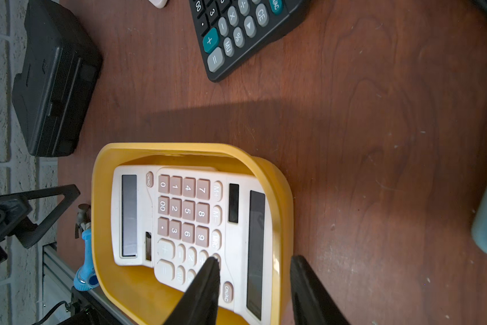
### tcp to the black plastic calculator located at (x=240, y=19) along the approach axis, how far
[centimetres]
approximately 15.2 cm

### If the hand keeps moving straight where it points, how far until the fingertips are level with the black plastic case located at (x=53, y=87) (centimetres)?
approximately 27.4 cm

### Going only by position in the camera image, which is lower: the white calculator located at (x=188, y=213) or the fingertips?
the fingertips

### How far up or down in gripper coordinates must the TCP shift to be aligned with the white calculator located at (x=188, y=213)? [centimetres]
down 4.3 cm

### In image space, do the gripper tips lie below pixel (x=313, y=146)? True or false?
true

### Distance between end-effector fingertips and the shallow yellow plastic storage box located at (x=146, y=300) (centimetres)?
approximately 18.0 cm

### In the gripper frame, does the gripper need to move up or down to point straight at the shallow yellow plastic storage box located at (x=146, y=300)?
down

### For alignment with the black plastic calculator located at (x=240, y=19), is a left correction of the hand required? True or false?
true

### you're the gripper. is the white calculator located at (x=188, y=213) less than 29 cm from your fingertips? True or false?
true

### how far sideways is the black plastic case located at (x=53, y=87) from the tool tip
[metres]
left 0.345 m

